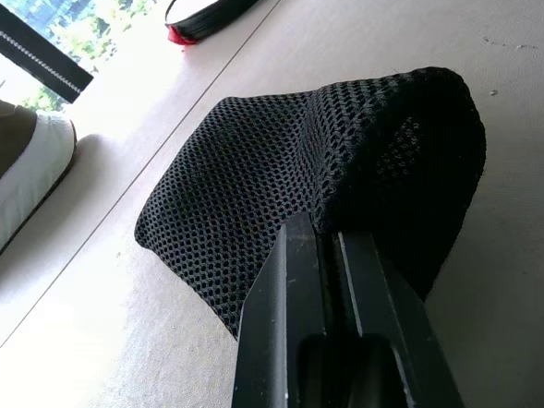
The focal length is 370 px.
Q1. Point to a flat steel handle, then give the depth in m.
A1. not in the image

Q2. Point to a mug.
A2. not in frame

Q3. What is the distance between the spot at pixel [326, 59] and the fabric located at [318, 186], measured point to point? Roughly is fine.
A3. 0.15 metres

